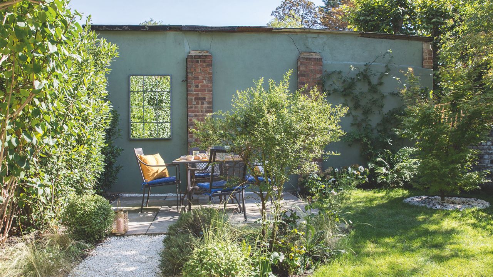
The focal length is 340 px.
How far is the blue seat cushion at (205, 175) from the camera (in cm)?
550.8
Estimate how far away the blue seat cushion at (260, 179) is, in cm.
493.8
